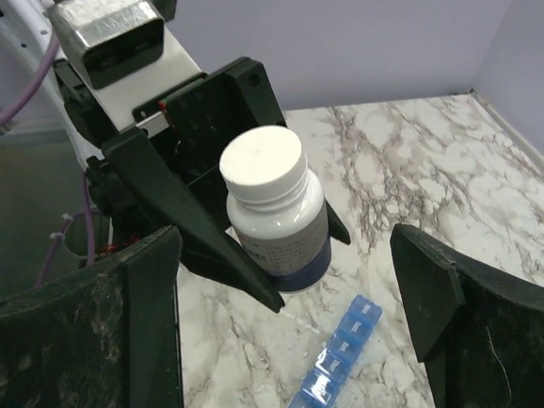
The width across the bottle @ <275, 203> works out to 0.047 m.
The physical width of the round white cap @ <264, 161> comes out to 0.037 m.
